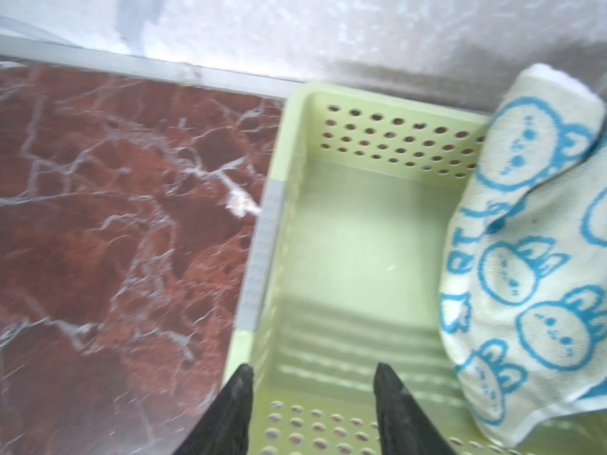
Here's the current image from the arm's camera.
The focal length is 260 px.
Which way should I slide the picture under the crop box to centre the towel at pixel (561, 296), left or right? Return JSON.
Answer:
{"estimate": "left"}
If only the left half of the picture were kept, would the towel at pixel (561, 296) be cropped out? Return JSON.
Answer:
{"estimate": "yes"}
